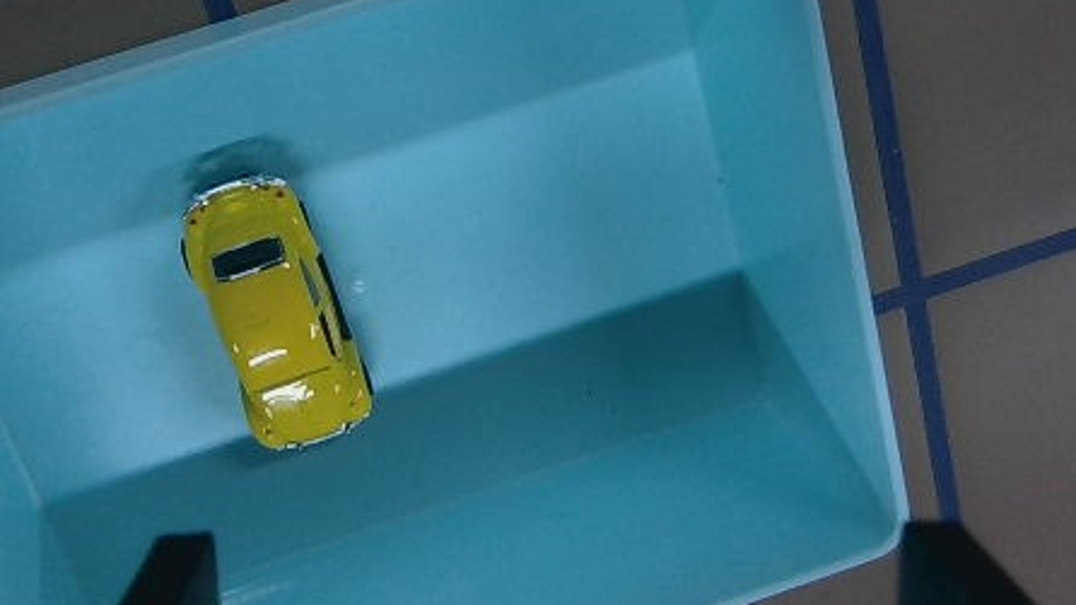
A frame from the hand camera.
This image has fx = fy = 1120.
How wide does the hand have to open to take the yellow beetle car at pixel (273,319)? Tell me briefly.
Approximately 4.6 centimetres.

Length of the yellow beetle car at pixel (273,319) (longest side)? Tell me briefly.
That's around 10.7 centimetres.

How far is the teal bin at pixel (826,174) located from the yellow beetle car at pixel (273,319)? Tell me briefly.
Somewhere around 19.5 centimetres.

